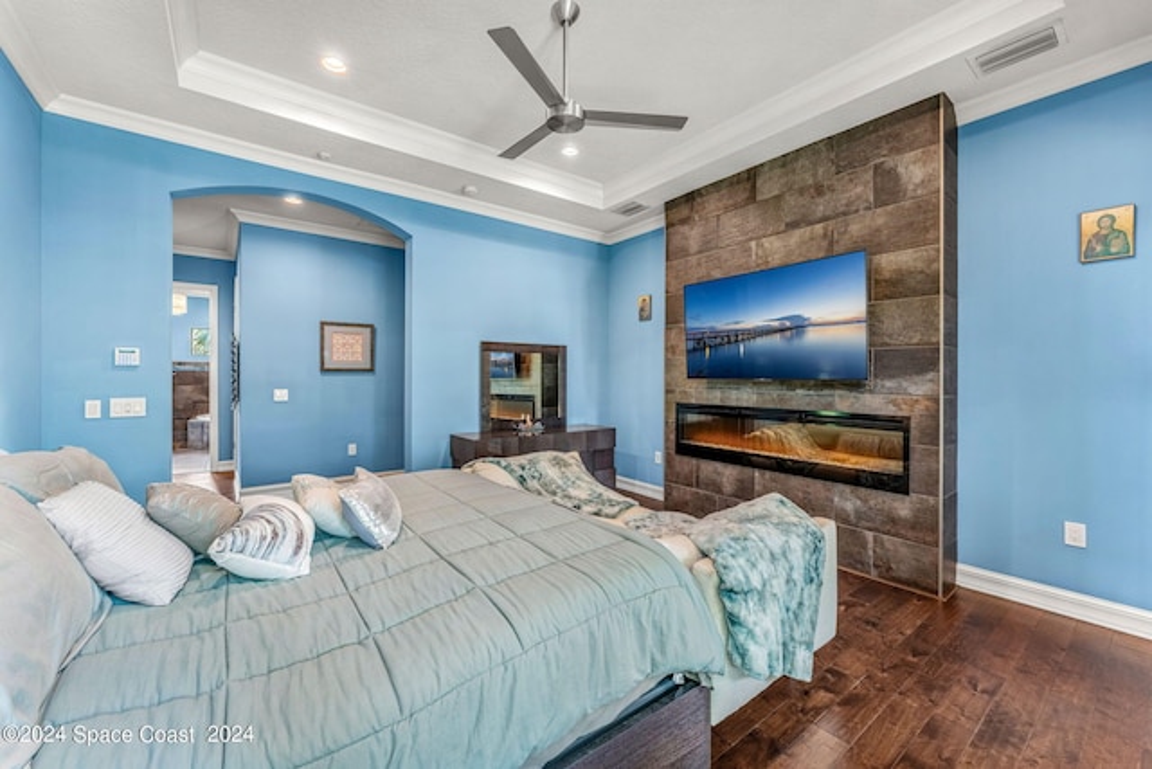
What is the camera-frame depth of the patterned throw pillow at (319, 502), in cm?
170.7
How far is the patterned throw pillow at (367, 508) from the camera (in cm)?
165.8
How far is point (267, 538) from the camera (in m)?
1.39
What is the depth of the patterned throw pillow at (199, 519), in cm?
147.9
